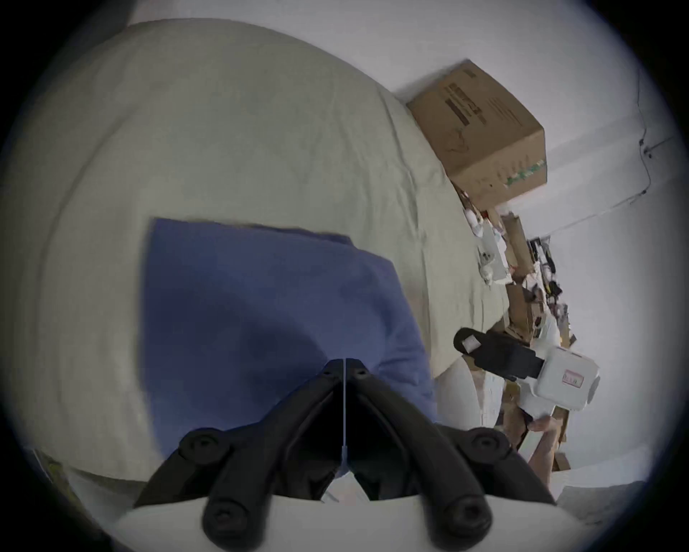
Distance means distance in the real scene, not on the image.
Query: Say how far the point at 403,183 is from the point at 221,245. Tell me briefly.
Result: Around 36 cm.
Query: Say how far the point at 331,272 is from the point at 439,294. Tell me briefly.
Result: Around 24 cm.
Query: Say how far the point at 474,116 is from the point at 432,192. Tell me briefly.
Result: Around 59 cm.
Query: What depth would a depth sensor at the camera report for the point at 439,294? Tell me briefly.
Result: The point at 439,294 sits about 33 cm away.
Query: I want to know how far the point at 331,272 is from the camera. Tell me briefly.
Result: About 16 cm.
